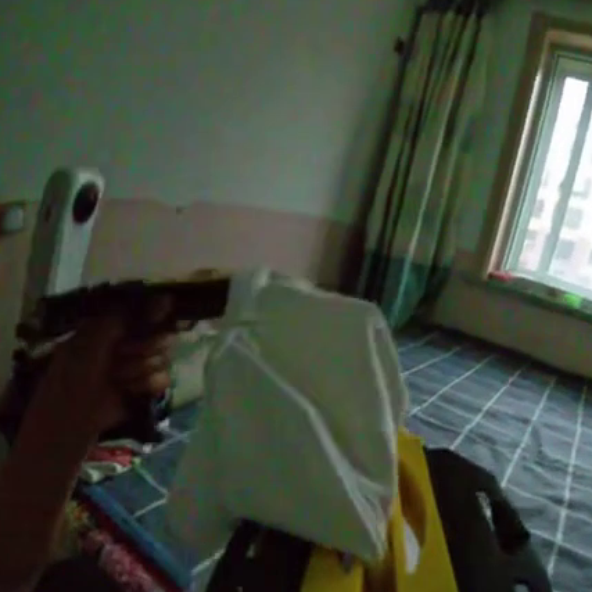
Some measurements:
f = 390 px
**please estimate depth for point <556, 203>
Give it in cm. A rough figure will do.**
263 cm

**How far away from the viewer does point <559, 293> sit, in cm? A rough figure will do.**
254 cm

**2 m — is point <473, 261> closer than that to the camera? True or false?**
false

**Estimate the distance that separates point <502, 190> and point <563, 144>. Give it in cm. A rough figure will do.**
64 cm

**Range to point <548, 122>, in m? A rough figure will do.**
2.65 m

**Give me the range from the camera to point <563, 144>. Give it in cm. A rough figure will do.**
259 cm

